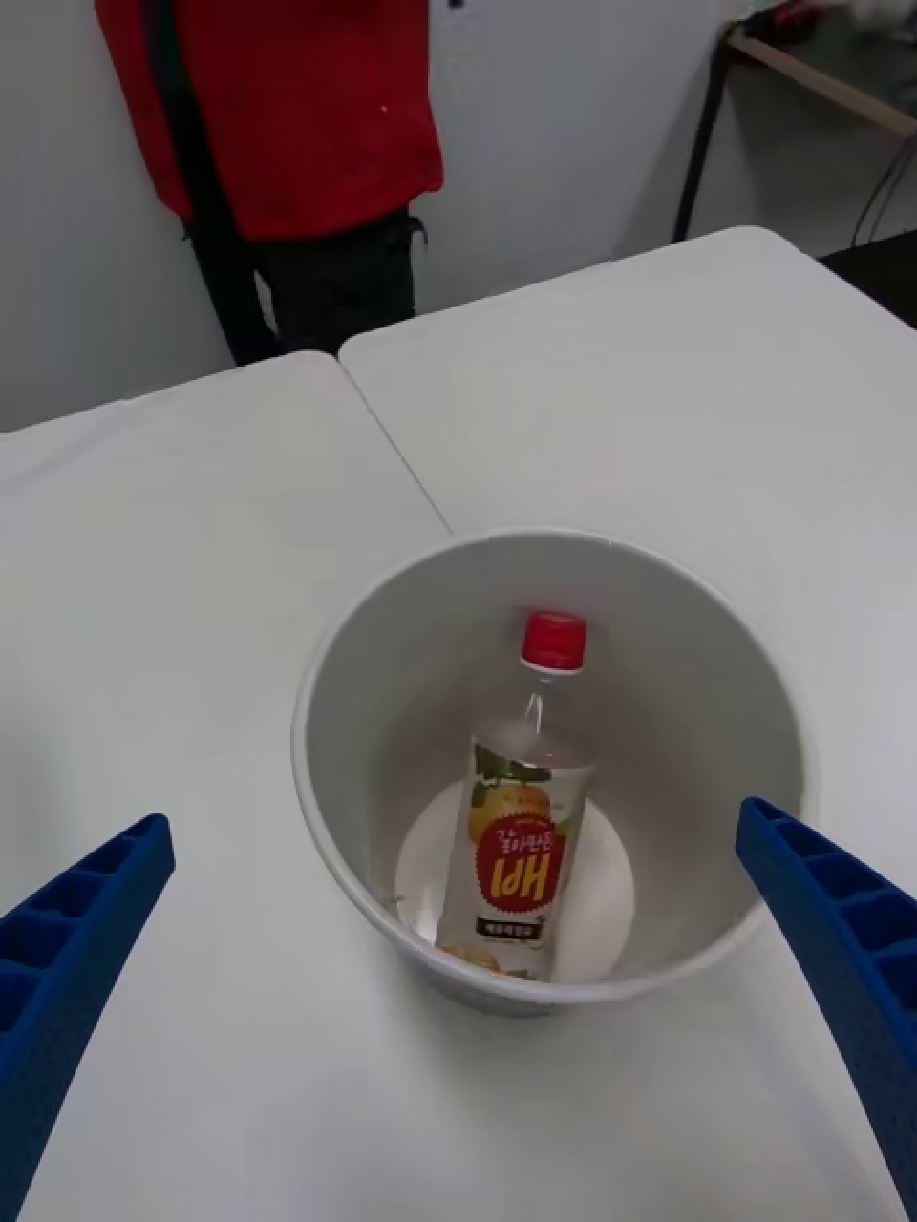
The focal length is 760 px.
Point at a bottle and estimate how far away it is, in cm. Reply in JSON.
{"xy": [520, 816], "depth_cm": 37.5}
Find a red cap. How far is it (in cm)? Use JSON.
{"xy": [545, 638], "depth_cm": 37.9}
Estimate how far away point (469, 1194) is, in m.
0.392
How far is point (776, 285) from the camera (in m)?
0.896
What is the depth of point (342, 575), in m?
0.637
